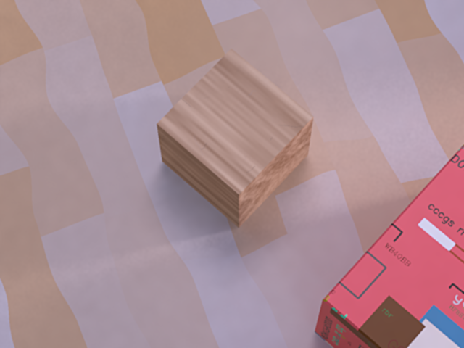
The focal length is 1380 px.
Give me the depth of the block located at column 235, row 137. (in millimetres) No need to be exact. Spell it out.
five hundred thirty-one millimetres

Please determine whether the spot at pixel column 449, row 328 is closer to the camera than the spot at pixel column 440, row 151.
yes

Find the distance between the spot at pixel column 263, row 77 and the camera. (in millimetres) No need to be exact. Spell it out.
five hundred forty millimetres

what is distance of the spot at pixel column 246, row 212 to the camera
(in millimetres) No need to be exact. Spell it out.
five hundred fifty-six millimetres

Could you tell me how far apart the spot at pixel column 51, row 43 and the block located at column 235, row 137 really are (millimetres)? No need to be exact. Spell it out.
one hundred eight millimetres

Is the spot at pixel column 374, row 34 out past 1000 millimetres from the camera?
no

